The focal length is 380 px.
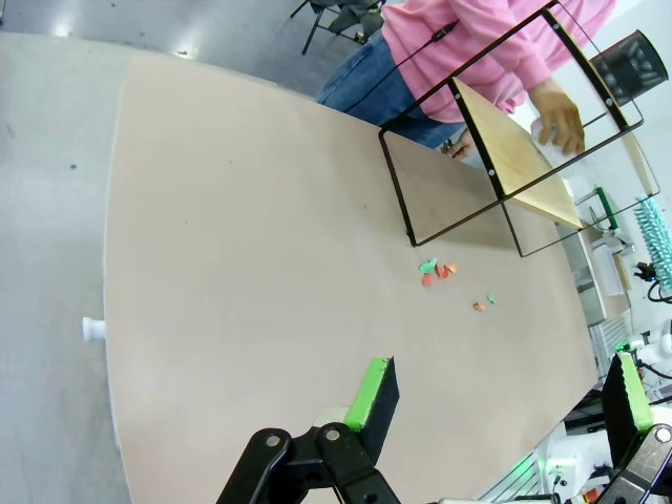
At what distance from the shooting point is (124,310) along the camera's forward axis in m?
0.295

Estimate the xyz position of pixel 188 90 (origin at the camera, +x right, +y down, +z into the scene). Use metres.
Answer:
(-0.210, -0.245, 0.444)

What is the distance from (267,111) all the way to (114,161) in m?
0.266

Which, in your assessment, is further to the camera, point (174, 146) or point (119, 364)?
point (174, 146)

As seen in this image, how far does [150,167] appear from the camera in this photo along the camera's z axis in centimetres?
36.8

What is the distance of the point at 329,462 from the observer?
8.5 centimetres

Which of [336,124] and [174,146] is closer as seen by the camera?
[174,146]

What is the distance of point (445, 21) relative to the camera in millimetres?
616

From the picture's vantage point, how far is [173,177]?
1.273 feet

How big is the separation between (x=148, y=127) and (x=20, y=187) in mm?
835

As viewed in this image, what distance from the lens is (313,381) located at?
42.0 centimetres

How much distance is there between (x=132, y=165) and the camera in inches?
13.79

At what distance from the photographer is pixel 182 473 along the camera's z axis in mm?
273

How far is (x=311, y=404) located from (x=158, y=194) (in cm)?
28.6

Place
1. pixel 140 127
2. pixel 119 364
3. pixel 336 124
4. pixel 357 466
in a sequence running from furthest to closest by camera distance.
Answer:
pixel 336 124 > pixel 140 127 > pixel 119 364 > pixel 357 466

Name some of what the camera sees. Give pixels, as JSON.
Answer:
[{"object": "shelf", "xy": [519, 158]}]

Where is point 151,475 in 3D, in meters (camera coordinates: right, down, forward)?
(-0.155, 0.165, 0.249)

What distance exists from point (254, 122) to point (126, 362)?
378 mm
